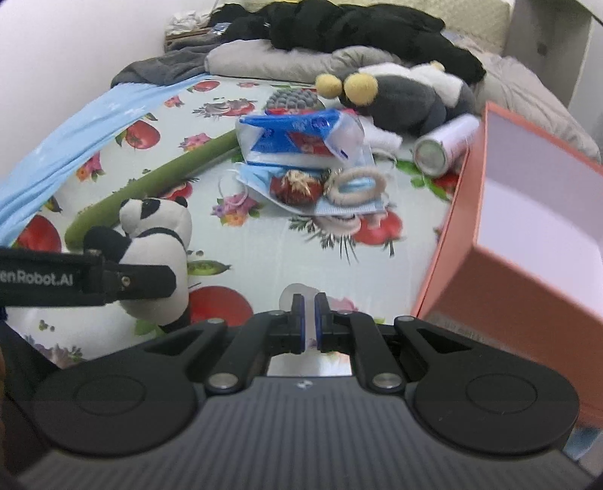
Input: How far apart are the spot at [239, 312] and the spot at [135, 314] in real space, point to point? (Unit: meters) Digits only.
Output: 0.094
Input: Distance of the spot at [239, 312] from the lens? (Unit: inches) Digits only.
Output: 8.9
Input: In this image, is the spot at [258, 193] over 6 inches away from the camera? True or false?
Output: True
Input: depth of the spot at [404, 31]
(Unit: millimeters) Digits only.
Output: 500
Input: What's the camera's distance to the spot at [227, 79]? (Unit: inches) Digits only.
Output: 24.1
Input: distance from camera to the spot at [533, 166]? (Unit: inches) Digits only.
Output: 12.6
